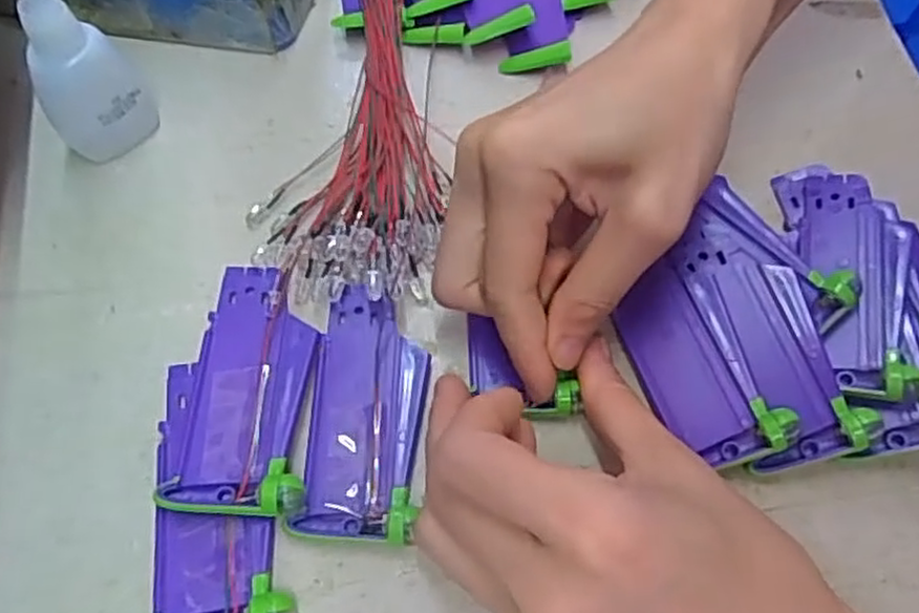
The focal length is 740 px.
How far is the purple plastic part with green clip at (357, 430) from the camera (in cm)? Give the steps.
Edges: (391, 301), (345, 538)
Physical span ≈ 8.1 cm
Span in the image = √((391 - 345)² + (538 - 301)²) = 241 px
Distance from the camera = focal length · physical span / span in the image = 740 · 8.1 / 241 = 24.9 cm
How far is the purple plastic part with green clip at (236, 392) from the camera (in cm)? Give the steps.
Edges: (276, 268), (200, 514)
Physical span ≈ 8.7 cm
Span in the image = √((276 - 200)² + (514 - 268)²) = 257 px
Distance from the camera = focal length · physical span / span in the image = 740 · 8.7 / 257 = 25.1 cm
